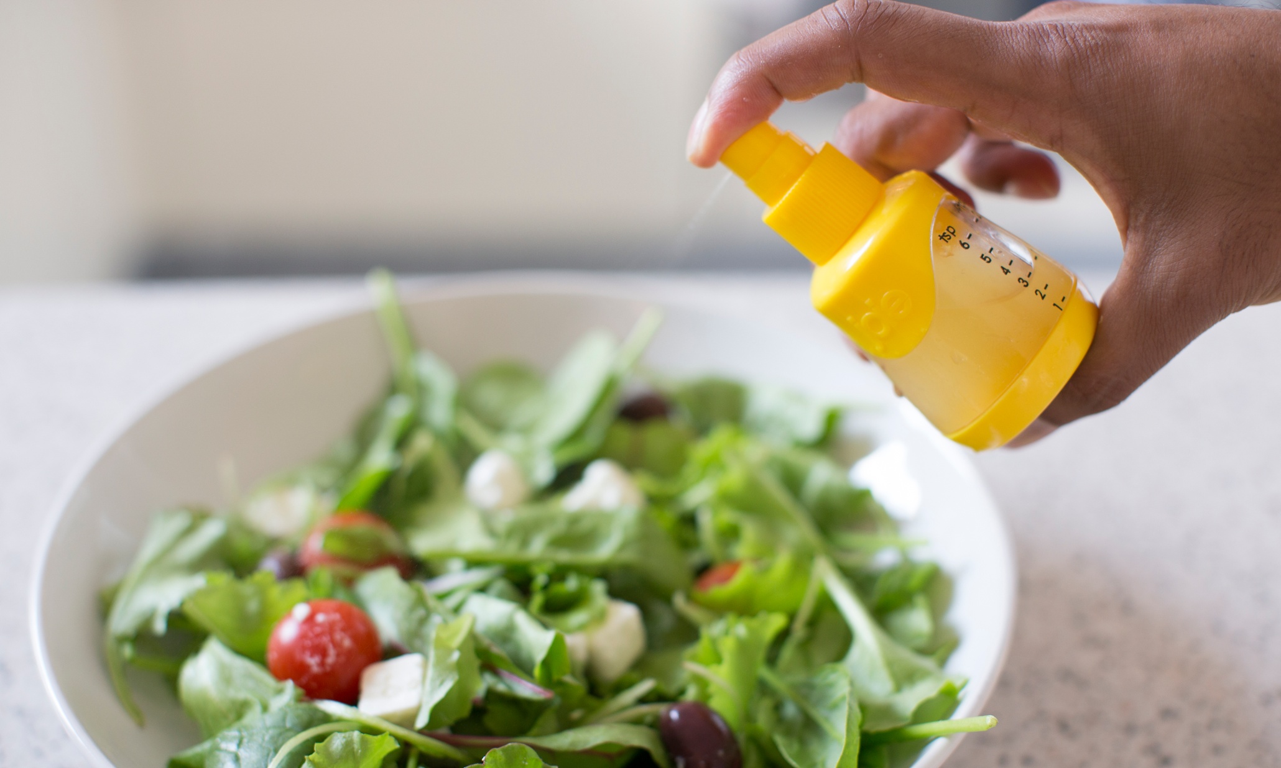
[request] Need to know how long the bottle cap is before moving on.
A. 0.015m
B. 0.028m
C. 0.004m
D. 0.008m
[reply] B. 0.028m
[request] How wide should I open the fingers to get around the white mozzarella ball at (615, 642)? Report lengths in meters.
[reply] 0.020m
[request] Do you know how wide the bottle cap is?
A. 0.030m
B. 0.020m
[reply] B. 0.020m
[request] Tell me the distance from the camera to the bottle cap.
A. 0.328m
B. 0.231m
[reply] B. 0.231m
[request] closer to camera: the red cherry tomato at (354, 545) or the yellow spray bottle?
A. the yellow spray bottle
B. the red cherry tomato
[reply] A. the yellow spray bottle
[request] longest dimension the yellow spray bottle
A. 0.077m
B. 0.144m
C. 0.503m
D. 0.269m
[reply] A. 0.077m
